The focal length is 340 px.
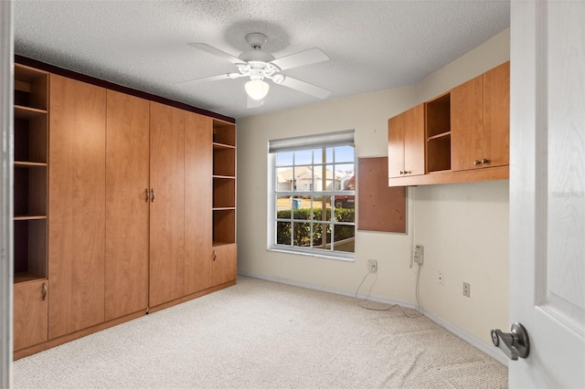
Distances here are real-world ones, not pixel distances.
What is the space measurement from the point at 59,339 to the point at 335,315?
242cm

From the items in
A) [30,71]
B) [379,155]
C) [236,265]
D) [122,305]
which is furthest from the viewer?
[236,265]

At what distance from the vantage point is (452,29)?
2426mm

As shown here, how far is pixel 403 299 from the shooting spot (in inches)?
145

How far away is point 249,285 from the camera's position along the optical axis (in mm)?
4543

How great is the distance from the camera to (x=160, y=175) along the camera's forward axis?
3625 millimetres

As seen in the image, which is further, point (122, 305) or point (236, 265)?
point (236, 265)

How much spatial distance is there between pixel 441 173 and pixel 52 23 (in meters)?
2.97

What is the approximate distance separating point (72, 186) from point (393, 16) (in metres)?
2.85

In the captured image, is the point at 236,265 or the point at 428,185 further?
the point at 236,265

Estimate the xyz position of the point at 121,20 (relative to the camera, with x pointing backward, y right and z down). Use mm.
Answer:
(-2299, -1156, -1174)

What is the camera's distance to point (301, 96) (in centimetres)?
402

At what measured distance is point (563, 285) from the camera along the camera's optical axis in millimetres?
650

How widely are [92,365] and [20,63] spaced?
8.14 feet

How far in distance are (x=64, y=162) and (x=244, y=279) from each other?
276 cm

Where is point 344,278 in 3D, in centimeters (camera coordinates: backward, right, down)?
(-414, 63, 101)

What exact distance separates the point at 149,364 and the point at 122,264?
1.15 m

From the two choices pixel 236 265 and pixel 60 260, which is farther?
pixel 236 265

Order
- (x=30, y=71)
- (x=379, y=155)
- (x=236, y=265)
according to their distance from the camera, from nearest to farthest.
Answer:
1. (x=30, y=71)
2. (x=379, y=155)
3. (x=236, y=265)

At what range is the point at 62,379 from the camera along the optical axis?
2.29m

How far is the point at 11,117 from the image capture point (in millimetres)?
432

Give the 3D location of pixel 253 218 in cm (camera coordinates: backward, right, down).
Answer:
(-496, -57, 35)

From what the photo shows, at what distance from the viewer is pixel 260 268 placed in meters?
4.89
